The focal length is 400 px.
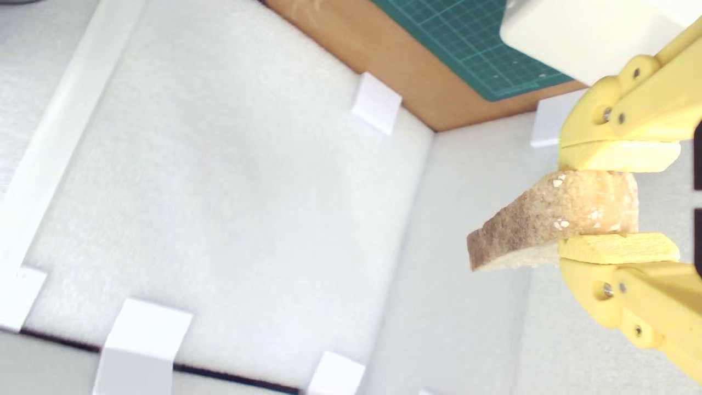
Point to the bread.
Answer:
[554, 225]

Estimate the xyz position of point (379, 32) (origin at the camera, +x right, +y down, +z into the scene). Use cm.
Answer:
(5.2, -21.7, 50.9)

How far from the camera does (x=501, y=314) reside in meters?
0.458

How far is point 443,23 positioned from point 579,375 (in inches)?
15.09

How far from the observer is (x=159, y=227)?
439mm

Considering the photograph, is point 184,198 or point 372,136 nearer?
point 184,198

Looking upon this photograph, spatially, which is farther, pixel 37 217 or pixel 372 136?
pixel 372 136

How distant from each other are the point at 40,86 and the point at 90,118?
51mm

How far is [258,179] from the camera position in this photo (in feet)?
1.649

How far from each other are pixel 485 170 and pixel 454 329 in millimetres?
220

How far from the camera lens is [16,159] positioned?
1.227ft

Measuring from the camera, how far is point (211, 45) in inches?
18.79

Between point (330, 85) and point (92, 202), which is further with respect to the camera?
point (330, 85)

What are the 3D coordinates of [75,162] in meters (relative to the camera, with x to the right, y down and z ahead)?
(-0.257, -0.043, 0.400)

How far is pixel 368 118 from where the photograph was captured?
0.596 m

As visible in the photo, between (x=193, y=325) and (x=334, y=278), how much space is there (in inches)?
7.48

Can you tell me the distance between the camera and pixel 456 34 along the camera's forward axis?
18.24 inches

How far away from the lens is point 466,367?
18.24 inches
